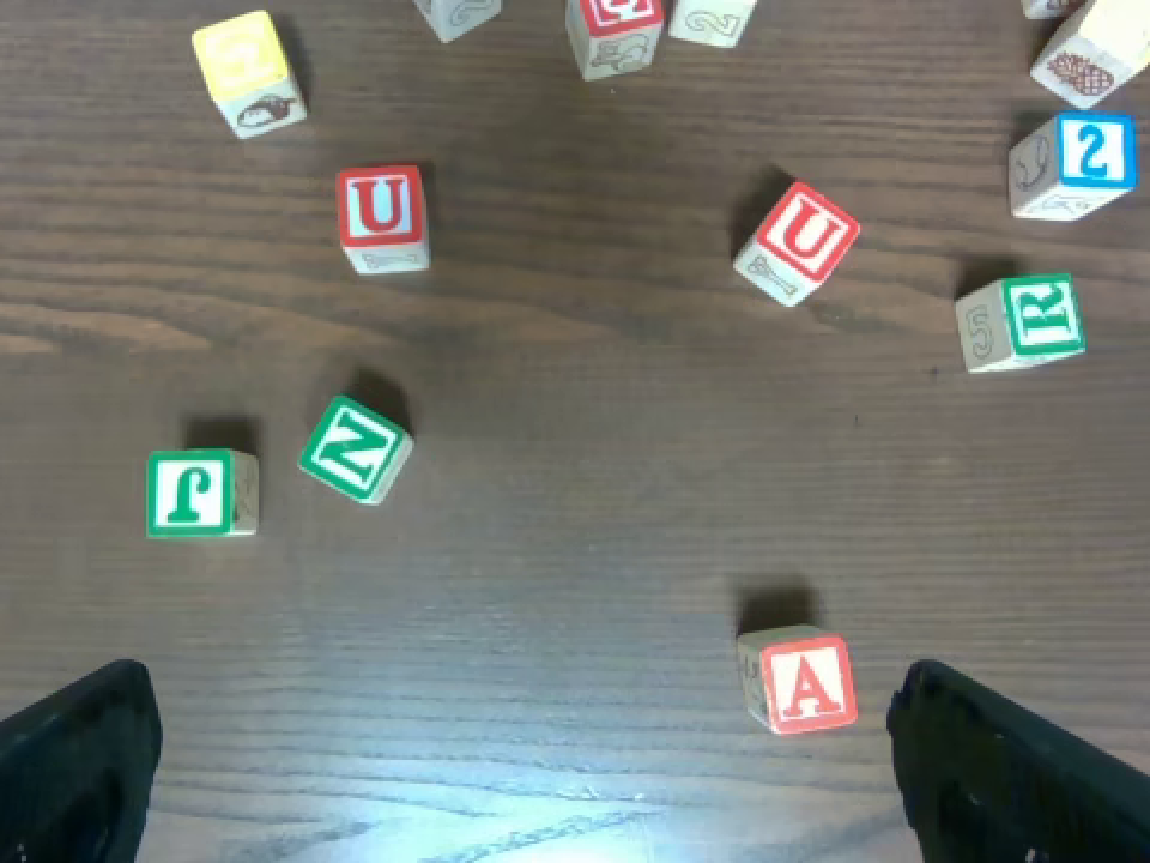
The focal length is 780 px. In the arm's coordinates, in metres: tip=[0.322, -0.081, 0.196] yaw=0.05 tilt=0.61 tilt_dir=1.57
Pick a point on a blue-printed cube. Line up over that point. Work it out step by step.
Blue-printed cube: pixel (1074, 159)
Spot straight below the gripper: (494, 600)
Offset right in the picture ≈ 0.216 m
Offset up in the picture ≈ 0.167 m
Picture right, in the arm's axes = (cos(yaw), sin(yaw)) = (cos(0.05), sin(0.05)) = (0.999, 0.050)
Picture up, in the arm's axes = (-sin(yaw), cos(yaw)) = (-0.050, 0.999)
Move = offset right × picture right + offset up × picture up = 0.216 × (0.999, 0.050) + 0.167 × (-0.050, 0.999) = (0.207, 0.178) m
Target = tip + move = (0.322, -0.081) + (0.207, 0.178) = (0.529, 0.097) m
Length of the move = √(0.207² + 0.178²) = 0.273 m
Lined up before moving (within 0.02 m)? 0.273 ≥ 0.02, so no
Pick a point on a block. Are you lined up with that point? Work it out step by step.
Block: pixel (250, 75)
Spot straight below the gripper: (494, 600)
Offset right in the picture ≈ -0.094 m
Offset up in the picture ≈ 0.193 m
Picture right, in the arm's axes = (cos(yaw), sin(yaw)) = (cos(0.05), sin(0.05)) = (0.999, 0.050)
Picture up, in the arm's axes = (-sin(yaw), cos(yaw)) = (-0.050, 0.999)
Move = offset right × picture right + offset up × picture up = -0.094 × (0.999, 0.050) + 0.193 × (-0.050, 0.999) = (-0.104, 0.188) m
Target = tip + move = (0.322, -0.081) + (-0.104, 0.188) = (0.218, 0.107) m
Length of the move = √((-0.104)² + 0.188²) = 0.215 m
Lined up (within 0.02 m)? 0.215 ≥ 0.02, so no
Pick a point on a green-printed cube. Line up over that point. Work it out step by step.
Green-printed cube: pixel (355, 454)
Spot straight below the gripper: (494, 600)
Offset right in the picture ≈ -0.049 m
Offset up in the picture ≈ 0.052 m
Picture right, in the arm's axes = (cos(yaw), sin(yaw)) = (cos(0.05), sin(0.05)) = (0.999, 0.050)
Picture up, in the arm's axes = (-sin(yaw), cos(yaw)) = (-0.050, 0.999)
Move = offset right × picture right + offset up × picture up = -0.049 × (0.999, 0.050) + 0.052 × (-0.050, 0.999) = (-0.052, 0.049) m
Target = tip + move = (0.322, -0.081) + (-0.052, 0.049) = (0.270, -0.032) m
Length of the move = √((-0.052)² + 0.049²) = 0.071 m
Lined up before moving (within 0.02 m)? 0.071 ≥ 0.02, so no
